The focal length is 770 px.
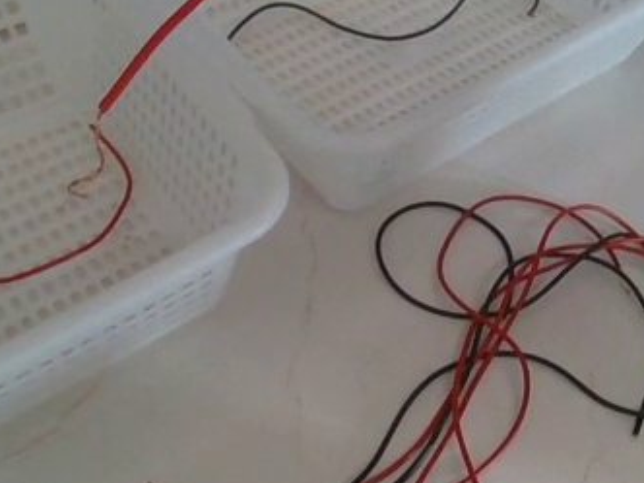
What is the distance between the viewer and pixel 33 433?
0.40 meters

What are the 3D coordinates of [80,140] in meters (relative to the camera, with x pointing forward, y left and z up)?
(0.509, 0.154, 0.064)

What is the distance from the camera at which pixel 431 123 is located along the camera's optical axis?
386 mm

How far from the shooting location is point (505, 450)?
0.39m

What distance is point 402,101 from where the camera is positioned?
0.54 metres

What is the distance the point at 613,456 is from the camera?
38.6 centimetres

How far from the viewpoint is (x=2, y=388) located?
0.34 metres

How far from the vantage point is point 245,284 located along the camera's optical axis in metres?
0.45

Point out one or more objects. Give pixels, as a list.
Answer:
- black cable (383, 37)

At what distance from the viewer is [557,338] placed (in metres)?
0.43

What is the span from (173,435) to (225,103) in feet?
0.56

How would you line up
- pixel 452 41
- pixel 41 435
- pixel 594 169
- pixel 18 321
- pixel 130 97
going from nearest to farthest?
pixel 41 435 → pixel 18 321 → pixel 130 97 → pixel 594 169 → pixel 452 41

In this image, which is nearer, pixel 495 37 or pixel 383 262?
pixel 383 262

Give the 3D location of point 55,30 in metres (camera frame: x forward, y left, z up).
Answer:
(0.492, 0.163, 0.129)

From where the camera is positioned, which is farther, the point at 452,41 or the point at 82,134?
the point at 452,41

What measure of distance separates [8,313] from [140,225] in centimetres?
8.8

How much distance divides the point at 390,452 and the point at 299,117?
177 mm

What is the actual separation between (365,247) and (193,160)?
11.6 centimetres
